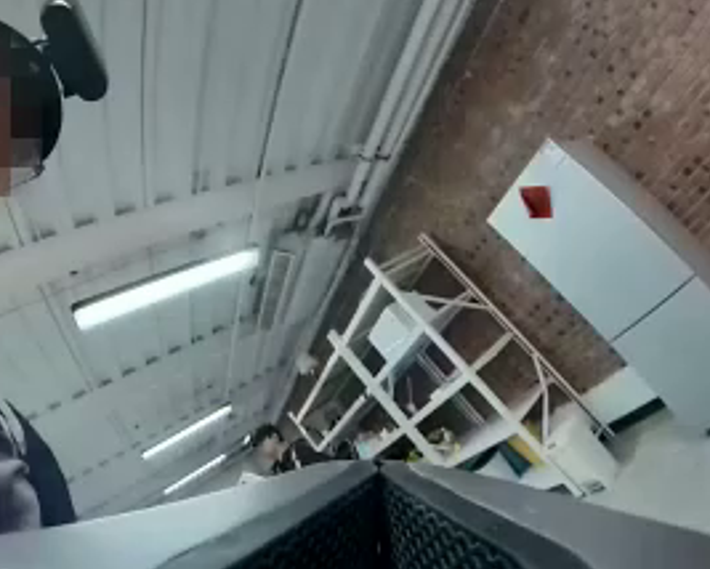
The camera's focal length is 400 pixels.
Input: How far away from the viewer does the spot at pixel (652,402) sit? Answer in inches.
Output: Roughly 81.6 in from the viewpoint.
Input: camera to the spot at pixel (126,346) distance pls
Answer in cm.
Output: That's 279.1 cm.
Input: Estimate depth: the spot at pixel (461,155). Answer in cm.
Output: The depth is 245.3 cm.
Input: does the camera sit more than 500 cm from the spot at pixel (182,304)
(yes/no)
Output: No.
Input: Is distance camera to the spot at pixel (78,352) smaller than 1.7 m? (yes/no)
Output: No.
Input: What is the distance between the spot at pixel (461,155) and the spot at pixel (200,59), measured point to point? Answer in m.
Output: Somewhere around 1.637 m.
